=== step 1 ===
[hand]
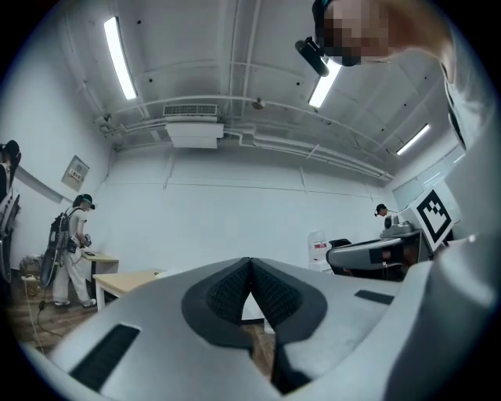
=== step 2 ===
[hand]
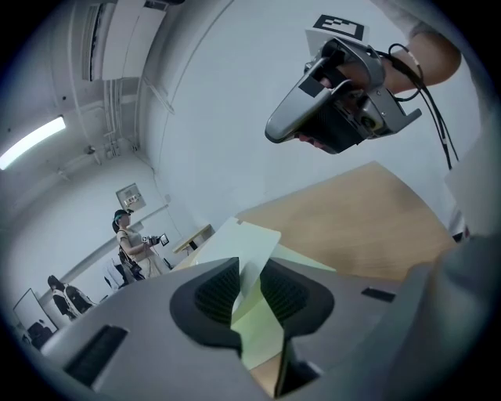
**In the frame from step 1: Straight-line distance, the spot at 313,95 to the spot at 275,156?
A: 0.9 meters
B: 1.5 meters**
B

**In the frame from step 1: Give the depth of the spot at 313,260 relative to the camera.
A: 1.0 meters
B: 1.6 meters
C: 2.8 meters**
B

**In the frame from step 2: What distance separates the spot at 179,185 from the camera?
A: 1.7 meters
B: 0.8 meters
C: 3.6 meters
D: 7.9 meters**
A

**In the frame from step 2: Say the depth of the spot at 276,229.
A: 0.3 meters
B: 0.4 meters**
B

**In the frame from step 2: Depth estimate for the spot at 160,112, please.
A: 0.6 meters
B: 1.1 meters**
B

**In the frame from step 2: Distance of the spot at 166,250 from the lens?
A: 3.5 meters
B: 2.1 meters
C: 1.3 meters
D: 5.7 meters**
B

